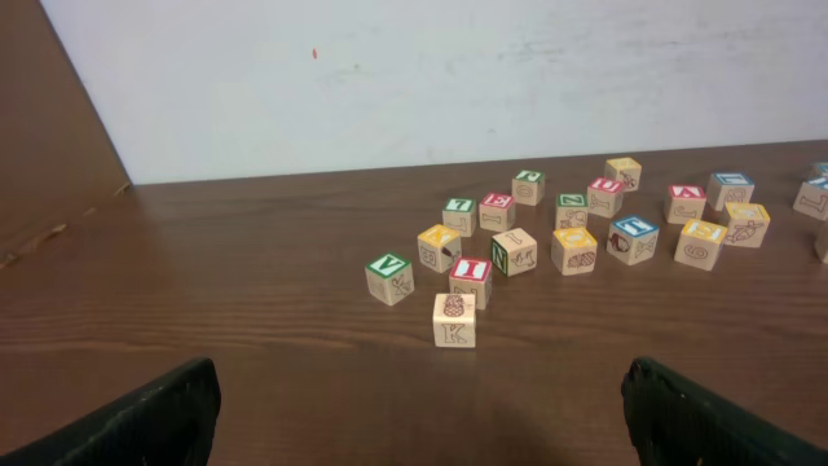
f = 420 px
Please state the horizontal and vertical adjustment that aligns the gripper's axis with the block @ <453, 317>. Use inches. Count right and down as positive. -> +1.0, +4.6
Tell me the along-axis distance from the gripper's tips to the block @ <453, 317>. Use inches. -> 6.9
